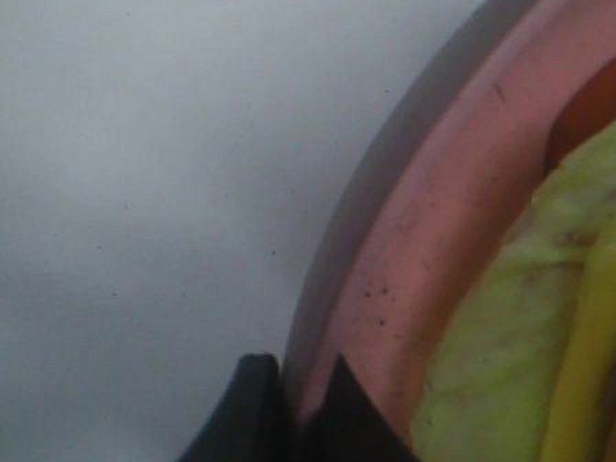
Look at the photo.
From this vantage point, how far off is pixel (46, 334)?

21.5 cm

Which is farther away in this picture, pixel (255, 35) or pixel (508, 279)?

pixel (255, 35)

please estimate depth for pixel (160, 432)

24.3 cm

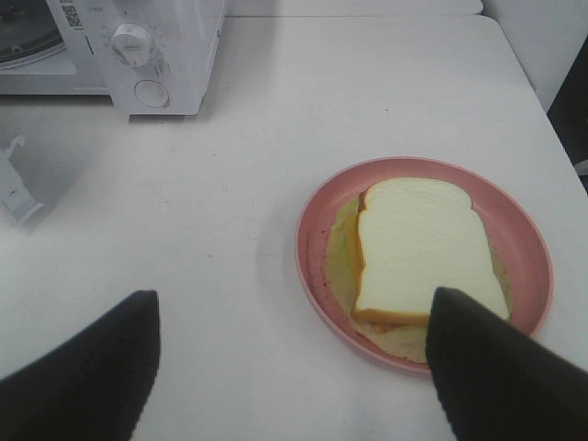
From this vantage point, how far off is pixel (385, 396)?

33.4 cm

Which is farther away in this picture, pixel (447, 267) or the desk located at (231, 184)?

the desk located at (231, 184)

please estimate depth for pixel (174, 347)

36.2 cm

